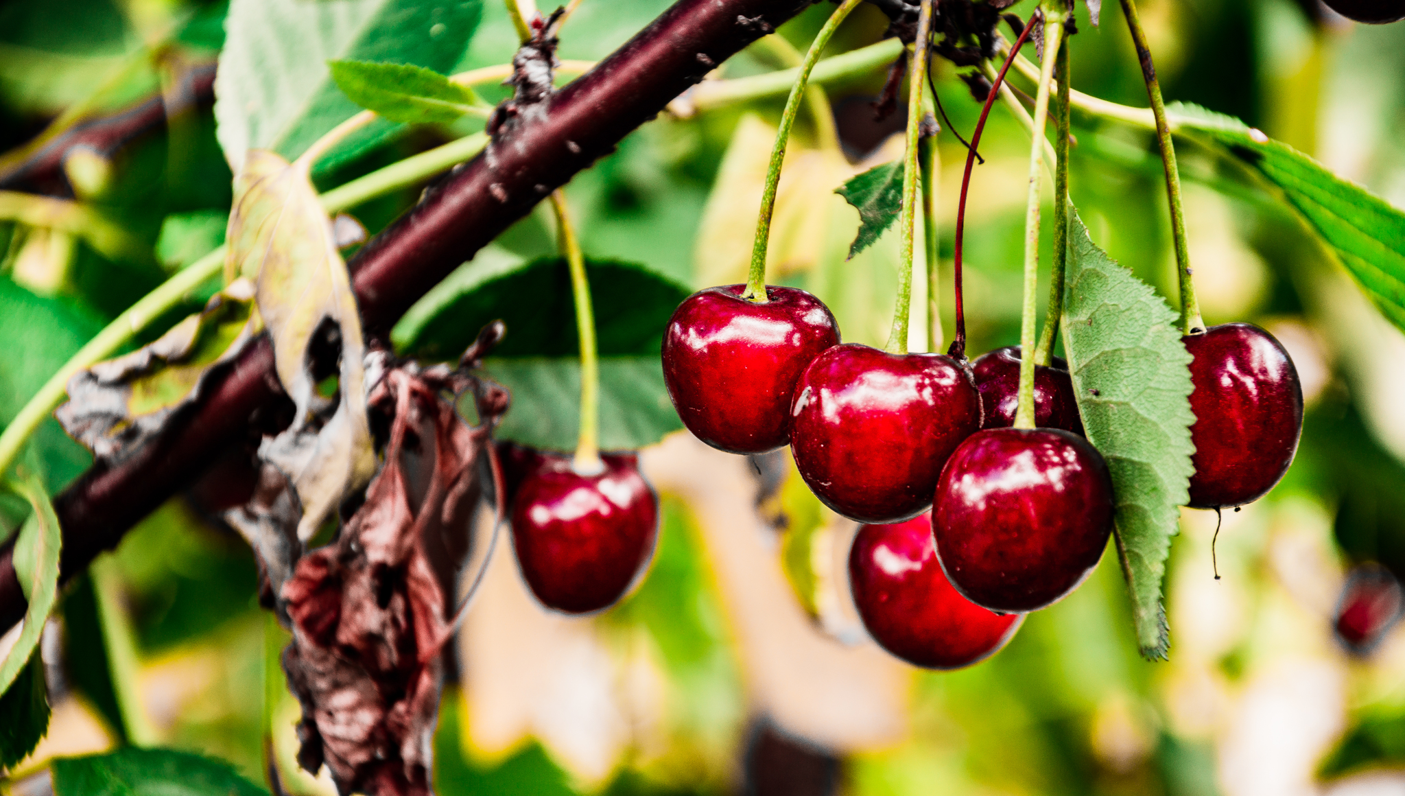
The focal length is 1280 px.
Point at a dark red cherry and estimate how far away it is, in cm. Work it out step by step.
Location: (880, 428)
Edges: (803, 475), (970, 373)
Span in the image = sqrt((970 - 803)^2 + (475 - 373)^2) = 196 px
True span: about 2.2 cm
Distance from the camera = focal length * true span / span in the image = 1280 * 2.2 / 196 = 14.4 cm
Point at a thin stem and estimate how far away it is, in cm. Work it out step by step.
Location: (1032, 210)
Edges: (1019, 425), (1048, 3)
Span in the image = sqrt((1048 - 1019)^2 + (425 - 3)^2) = 423 px
True span: about 4.7 cm
Distance from the camera = focal length * true span / span in the image = 1280 * 4.7 / 423 = 14.2 cm
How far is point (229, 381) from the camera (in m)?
0.191
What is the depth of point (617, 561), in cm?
22.0
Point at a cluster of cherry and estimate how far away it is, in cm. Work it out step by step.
Location: (955, 459)
Edges: (680, 414), (1265, 493)
Span in the image = sqrt((1265 - 680)^2 + (493 - 414)^2) = 590 px
True span: about 6.7 cm
Distance from the camera = focal length * true span / span in the image = 1280 * 6.7 / 590 = 14.5 cm
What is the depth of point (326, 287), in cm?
17.5
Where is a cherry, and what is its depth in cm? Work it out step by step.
Location: (1241, 414)
Edges: (1237, 505), (1245, 324)
Span in the image = sqrt((1245 - 1237)^2 + (505 - 324)^2) = 181 px
True span: about 2.1 cm
Distance from the camera = focal length * true span / span in the image = 1280 * 2.1 / 181 = 14.9 cm
